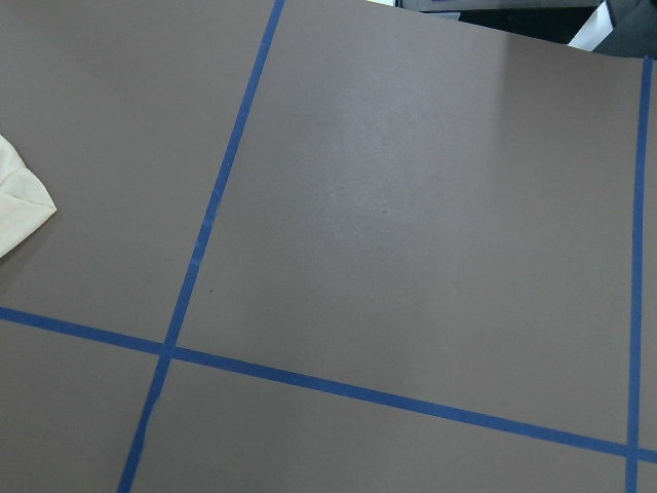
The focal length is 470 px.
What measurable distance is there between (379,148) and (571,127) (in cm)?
20.1

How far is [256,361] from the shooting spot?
398 millimetres

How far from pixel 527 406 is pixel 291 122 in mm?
334

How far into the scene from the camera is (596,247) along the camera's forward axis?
448 millimetres

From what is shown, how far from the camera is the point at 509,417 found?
399mm

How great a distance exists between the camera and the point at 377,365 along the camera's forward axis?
40.4 cm

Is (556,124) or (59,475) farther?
(556,124)

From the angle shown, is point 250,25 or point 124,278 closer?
point 124,278

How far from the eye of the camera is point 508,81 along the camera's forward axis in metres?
0.49

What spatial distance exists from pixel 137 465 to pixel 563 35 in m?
0.69

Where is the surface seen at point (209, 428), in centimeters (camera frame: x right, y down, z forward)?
(-9.6, 14.7, 38.0)

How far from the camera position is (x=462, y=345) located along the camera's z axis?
41.3 centimetres

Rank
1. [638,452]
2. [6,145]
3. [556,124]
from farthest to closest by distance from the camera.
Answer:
1. [556,124]
2. [6,145]
3. [638,452]

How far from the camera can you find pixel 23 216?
0.42m

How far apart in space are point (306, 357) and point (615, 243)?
31.0 cm

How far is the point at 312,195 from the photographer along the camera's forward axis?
44.4cm

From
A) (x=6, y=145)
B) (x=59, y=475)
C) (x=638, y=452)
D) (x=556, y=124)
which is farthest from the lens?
(x=556, y=124)

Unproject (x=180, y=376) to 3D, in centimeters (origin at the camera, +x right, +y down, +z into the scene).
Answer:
(-12.3, 10.8, 39.0)

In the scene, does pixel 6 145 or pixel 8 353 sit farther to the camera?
pixel 6 145

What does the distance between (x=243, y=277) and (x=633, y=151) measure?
408mm

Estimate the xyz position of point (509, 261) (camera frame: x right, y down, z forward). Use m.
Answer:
(0.166, 0.015, 0.438)

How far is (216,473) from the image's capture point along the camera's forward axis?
37.1cm

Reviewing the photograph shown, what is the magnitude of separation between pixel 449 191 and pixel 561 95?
0.17 m
